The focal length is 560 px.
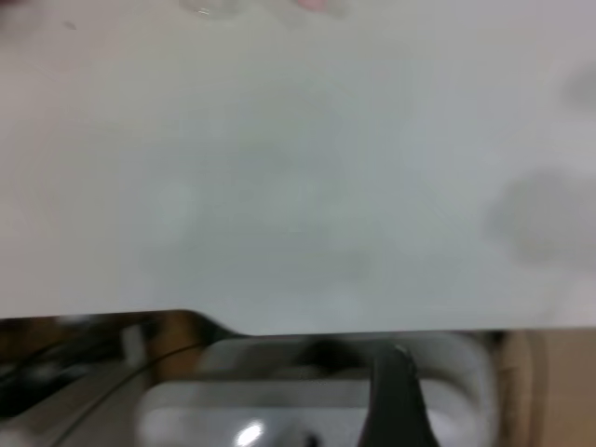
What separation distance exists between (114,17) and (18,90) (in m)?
0.118

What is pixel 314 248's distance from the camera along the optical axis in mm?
417

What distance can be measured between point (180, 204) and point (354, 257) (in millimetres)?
146

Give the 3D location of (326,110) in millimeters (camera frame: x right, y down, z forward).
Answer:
(23, -82, 390)

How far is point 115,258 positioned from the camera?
484mm

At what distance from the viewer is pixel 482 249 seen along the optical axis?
0.374 metres

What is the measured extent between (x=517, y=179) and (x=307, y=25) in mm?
169

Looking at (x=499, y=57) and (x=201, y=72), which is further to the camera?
(x=201, y=72)

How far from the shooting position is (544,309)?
1.213 feet

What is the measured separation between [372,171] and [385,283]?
3.17 inches

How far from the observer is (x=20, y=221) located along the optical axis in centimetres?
51.4

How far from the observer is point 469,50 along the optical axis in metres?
0.348

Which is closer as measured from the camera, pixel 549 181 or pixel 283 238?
pixel 549 181

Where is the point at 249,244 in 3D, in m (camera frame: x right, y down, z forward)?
(-0.034, 0.012, 0.436)

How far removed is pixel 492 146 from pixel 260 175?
16.2 centimetres

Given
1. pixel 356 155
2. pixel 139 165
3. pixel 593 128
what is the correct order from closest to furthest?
pixel 593 128
pixel 356 155
pixel 139 165

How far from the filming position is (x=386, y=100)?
0.374 m

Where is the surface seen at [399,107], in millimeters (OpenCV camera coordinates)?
(70, -79, 372)

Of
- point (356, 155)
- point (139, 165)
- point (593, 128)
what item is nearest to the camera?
point (593, 128)

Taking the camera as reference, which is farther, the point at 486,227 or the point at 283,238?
the point at 283,238

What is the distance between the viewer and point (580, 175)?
1.126ft

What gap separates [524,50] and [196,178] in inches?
9.63

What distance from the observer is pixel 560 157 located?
34.5cm
